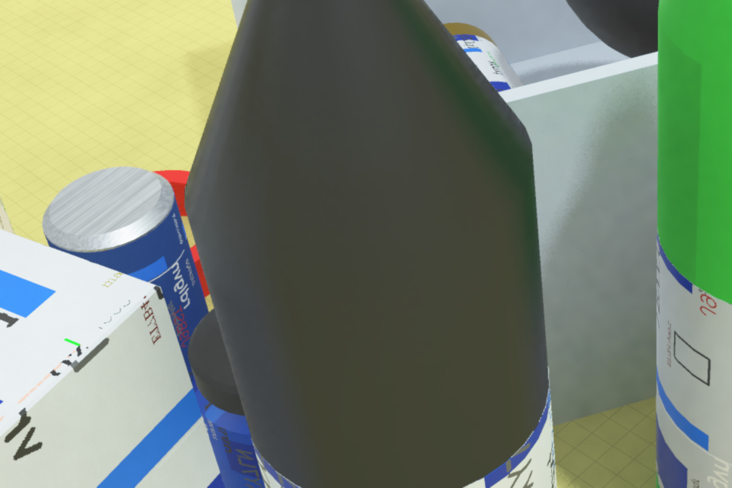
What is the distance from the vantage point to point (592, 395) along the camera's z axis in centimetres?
54.2

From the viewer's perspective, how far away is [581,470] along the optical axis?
52.6 cm

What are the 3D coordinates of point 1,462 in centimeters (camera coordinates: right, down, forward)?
(-8.3, 5.0, 28.5)

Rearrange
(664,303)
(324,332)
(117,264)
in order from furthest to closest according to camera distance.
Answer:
1. (117,264)
2. (664,303)
3. (324,332)

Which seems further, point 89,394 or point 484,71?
point 484,71

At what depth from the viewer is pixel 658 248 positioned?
400mm

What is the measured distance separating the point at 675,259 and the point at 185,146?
0.44 metres

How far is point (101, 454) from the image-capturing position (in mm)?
314

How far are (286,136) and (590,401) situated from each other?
0.30 metres

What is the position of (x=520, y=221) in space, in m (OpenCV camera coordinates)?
(0.037, -0.005, 0.298)

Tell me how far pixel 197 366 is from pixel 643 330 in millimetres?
191

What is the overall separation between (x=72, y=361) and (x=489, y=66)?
0.41 m

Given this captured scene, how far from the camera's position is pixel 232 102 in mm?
286

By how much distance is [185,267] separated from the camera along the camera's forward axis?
0.51 metres

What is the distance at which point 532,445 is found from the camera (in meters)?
0.34

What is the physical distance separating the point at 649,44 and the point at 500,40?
23.5cm

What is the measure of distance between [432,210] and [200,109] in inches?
21.19

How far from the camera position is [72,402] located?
0.30 meters

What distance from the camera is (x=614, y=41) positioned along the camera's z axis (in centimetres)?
55.8

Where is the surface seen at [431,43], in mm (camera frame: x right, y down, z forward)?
(15, -45, 282)

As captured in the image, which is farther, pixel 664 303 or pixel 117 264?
pixel 117 264

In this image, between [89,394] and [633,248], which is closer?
[89,394]

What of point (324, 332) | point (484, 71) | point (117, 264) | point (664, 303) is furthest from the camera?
point (484, 71)
